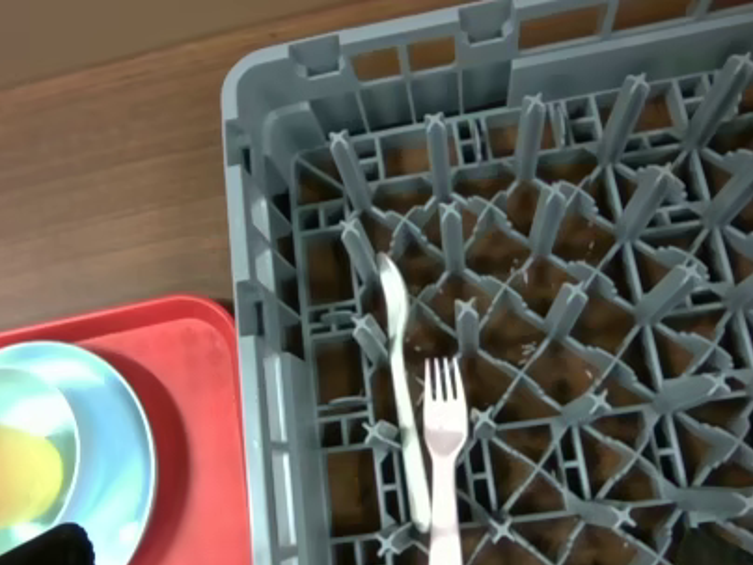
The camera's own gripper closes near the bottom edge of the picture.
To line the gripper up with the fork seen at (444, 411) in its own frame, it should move 1.3 inches to the right and 4.3 inches down.
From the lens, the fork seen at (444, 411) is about 13.3 inches away.
